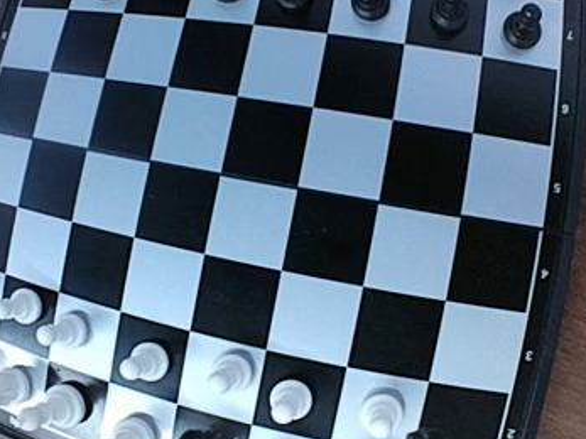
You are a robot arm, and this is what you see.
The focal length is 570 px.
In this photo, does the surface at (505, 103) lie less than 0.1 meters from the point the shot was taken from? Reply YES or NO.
NO
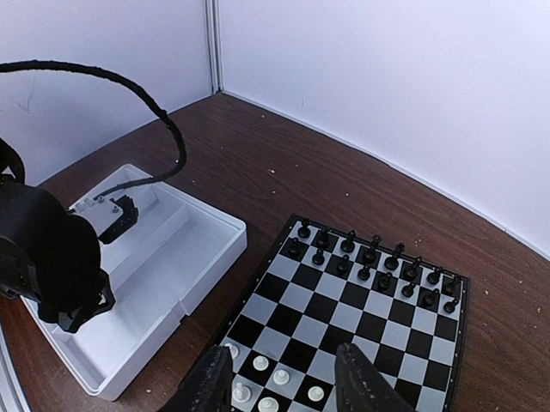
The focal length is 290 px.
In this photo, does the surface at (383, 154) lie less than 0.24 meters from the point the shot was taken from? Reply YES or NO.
NO
